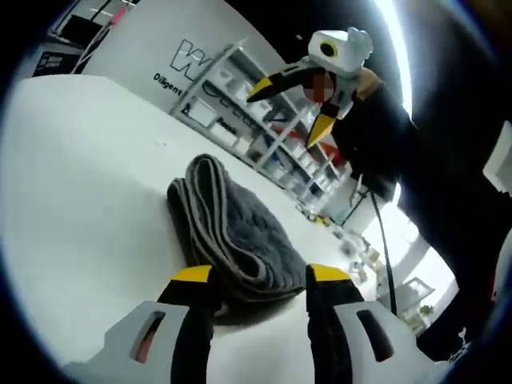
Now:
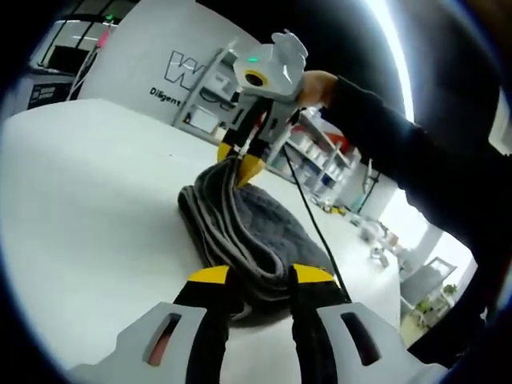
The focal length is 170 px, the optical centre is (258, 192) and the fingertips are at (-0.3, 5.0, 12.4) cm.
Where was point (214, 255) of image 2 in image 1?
[199, 254]
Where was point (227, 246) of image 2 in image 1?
[212, 246]
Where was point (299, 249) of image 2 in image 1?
[282, 255]
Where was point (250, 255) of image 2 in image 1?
[232, 257]
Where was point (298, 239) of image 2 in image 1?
[281, 246]
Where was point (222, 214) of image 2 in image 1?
[210, 209]
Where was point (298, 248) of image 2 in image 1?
[281, 254]
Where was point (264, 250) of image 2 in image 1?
[247, 253]
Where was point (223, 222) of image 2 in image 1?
[211, 219]
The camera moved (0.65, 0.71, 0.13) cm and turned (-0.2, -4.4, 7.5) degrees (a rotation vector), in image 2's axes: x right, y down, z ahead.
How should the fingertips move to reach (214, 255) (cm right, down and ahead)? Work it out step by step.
Match in image 1: (199, 254)
Lens distortion: too large to triangulate
Depth: about 14.5 cm
Right of the camera: about -4.0 cm
Down from the camera: about 5.8 cm
Offset = (right, down, depth) - fingertips = (-4.0, 5.8, 14.5) - (-0.3, 5.0, 12.4) = (-3.7, 0.8, 2.1) cm
If I closed now, would that point be between the fingertips? no
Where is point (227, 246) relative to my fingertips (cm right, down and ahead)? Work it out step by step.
Match in image 1: (212, 246)
Lens distortion: small
Without the rotation = (212, 246) rotated by (0.2, 4.4, -7.5) degrees = (233, 249)
Shift in x = 233 - 227 = 6 px, too small to triangulate
Depth: about 13.7 cm
Right of the camera: about -2.6 cm
Down from the camera: about 4.6 cm
Offset = (right, down, depth) - fingertips = (-2.6, 4.6, 13.7) - (-0.3, 5.0, 12.4) = (-2.3, -0.4, 1.3) cm
If I closed now, would that point be between the fingertips? maybe
